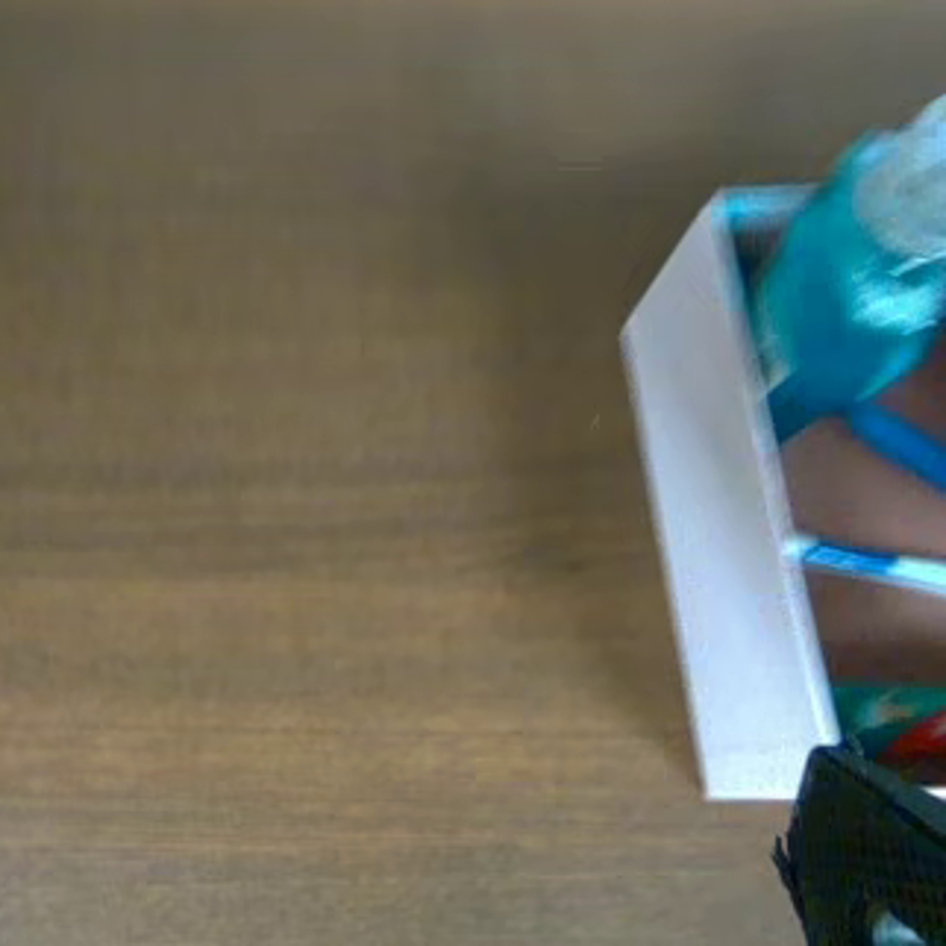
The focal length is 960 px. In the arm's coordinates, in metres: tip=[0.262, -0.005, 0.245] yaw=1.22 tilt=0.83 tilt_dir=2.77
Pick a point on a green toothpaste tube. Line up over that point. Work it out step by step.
Green toothpaste tube: pixel (900, 718)
Spot straight below the gripper: (317, 827)
Offset right in the picture: about 0.205 m
Offset up in the picture: about 0.037 m
Picture right, in the arm's axes = (cos(yaw), sin(yaw)) = (cos(1.22), sin(1.22)) = (0.344, 0.939)
Picture up, in the arm's axes = (-sin(yaw), cos(yaw)) = (-0.939, 0.344)
Move = offset right * picture right + offset up * picture up = 0.205 * (0.344, 0.939) + 0.037 * (-0.939, 0.344) = (0.036, 0.205) m
Target = tip + move = (0.262, -0.005) + (0.036, 0.205) = (0.298, 0.200) m
Length of the move = sqrt(0.036^2 + 0.205^2) = 0.208 m
Lined up before moving (within 0.02 m)? 0.208 >= 0.02, so no
